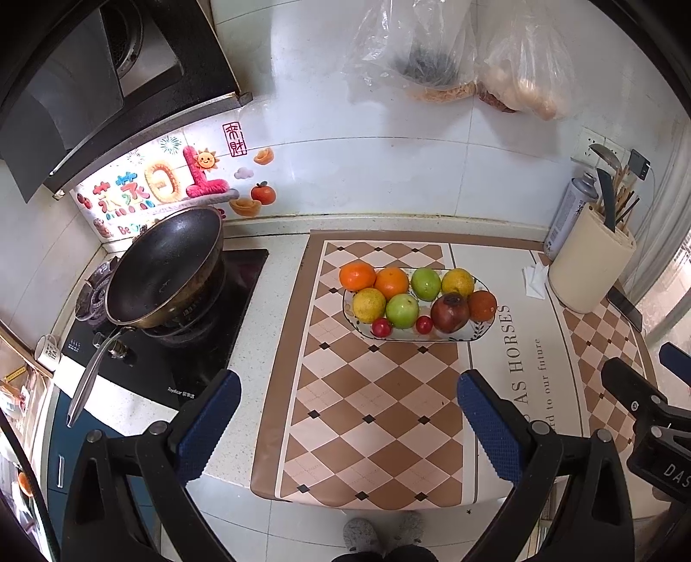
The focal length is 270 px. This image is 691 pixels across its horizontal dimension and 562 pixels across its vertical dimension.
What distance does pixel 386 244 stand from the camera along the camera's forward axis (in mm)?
592

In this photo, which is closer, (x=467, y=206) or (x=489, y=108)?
(x=489, y=108)

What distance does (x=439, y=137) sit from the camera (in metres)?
0.425

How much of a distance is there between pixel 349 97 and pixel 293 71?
0.116m

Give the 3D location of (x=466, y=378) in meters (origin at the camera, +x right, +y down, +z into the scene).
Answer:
(0.051, 0.036, 0.102)

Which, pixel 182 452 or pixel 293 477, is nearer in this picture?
pixel 182 452

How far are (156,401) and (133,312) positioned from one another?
0.614 ft

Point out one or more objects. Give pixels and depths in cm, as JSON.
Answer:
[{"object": "black wok", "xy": [166, 268], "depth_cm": 51.2}, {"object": "oval patterned plate", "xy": [479, 335], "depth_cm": 40.0}, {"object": "dark red pomegranate", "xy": [450, 312], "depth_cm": 39.2}]

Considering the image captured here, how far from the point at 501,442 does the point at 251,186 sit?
24.89 inches

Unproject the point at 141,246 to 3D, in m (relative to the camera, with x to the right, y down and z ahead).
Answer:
(-0.492, -0.112, 0.483)

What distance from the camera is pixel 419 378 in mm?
398

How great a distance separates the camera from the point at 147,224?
64.5 centimetres

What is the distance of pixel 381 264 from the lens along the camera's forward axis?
55.3cm

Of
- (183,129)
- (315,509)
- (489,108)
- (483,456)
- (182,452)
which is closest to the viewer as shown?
(182,452)

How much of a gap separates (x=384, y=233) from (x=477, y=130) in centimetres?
32.0

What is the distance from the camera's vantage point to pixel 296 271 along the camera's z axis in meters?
0.561

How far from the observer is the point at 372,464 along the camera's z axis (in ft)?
1.052

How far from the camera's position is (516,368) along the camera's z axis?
38.2cm
